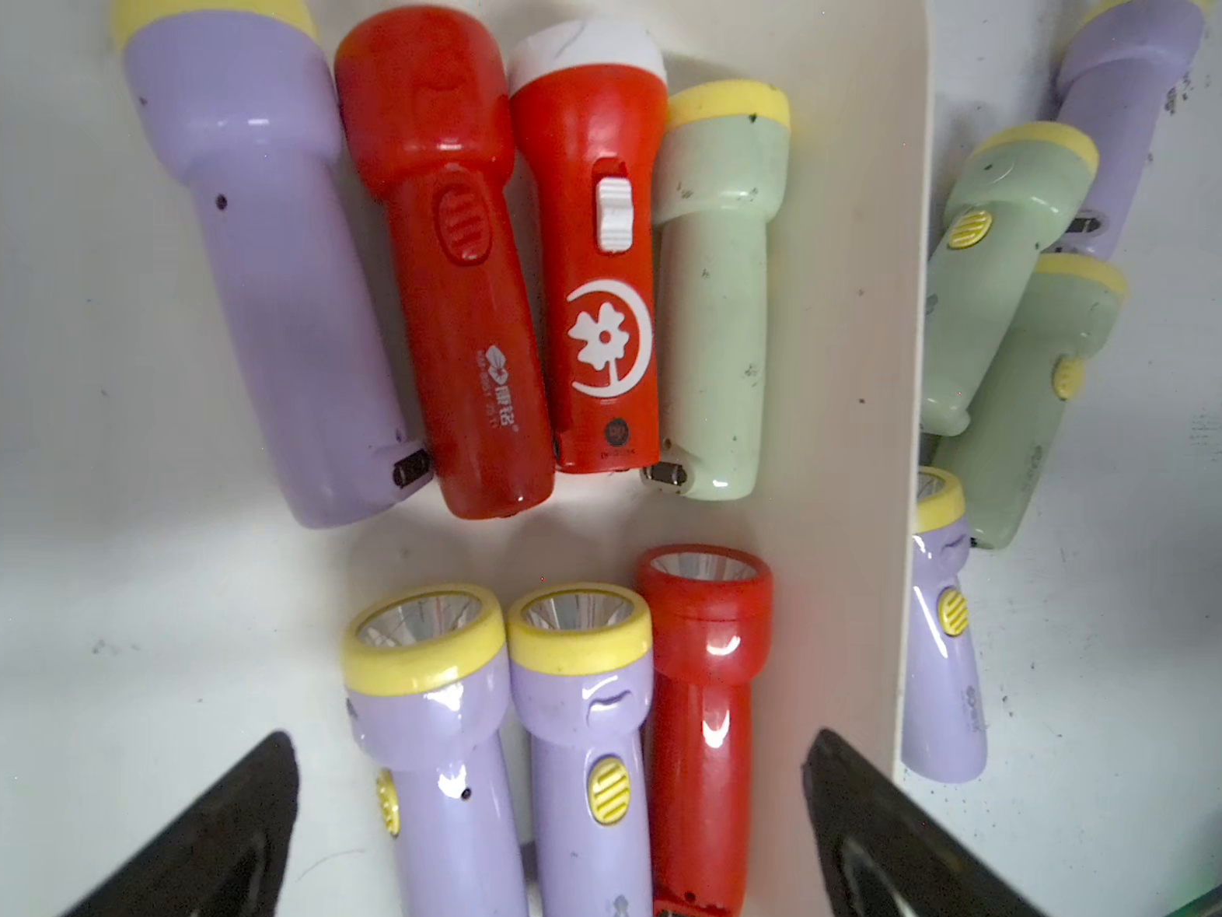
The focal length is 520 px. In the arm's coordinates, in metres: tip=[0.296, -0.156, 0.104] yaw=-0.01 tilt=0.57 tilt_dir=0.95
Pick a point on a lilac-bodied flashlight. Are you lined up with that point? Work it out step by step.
Lilac-bodied flashlight: pixel (227, 72)
Where the gripper would land: (489, 659)
Error right in the image ≈ -0.058 m
Error up in the image ≈ 0.129 m
Image right, in the arm's axes = (cos(yaw), sin(yaw)) = (cos(-0.01), sin(-0.01)) = (1.000, -0.010)
Image up, in the arm's axes = (-sin(yaw), cos(yaw)) = (0.010, 1.000)
Move = error right · image right + error up · image up = -0.058 · (1.000, -0.010) + 0.129 · (0.010, 1.000) = (-0.057, 0.130) m
Target = tip + move = (0.296, -0.156) + (-0.057, 0.130) = (0.239, -0.026) m
Distance to move = √((-0.057)² + 0.130²) = 0.142 m
Lined up (within 0.02 m)? 0.142 ≥ 0.02, so no
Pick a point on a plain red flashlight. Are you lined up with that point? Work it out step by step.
Plain red flashlight: pixel (419, 69)
Where the gripper would land: (489, 659)
Error right in the image ≈ -0.017 m
Error up in the image ≈ 0.138 m
Image right, in the arm's axes = (cos(yaw), sin(yaw)) = (cos(-0.01), sin(-0.01)) = (1.000, -0.010)
Image up, in the arm's axes = (-sin(yaw), cos(yaw)) = (0.010, 1.000)
Move = error right · image right + error up · image up = -0.017 · (1.000, -0.010) + 0.138 · (0.010, 1.000) = (-0.016, 0.138) m
Target = tip + move = (0.296, -0.156) + (-0.016, 0.138) = (0.280, -0.018) m
Distance to move = √((-0.016)² + 0.138²) = 0.139 m
Lined up (within 0.02 m)? 0.139 ≥ 0.02, so no
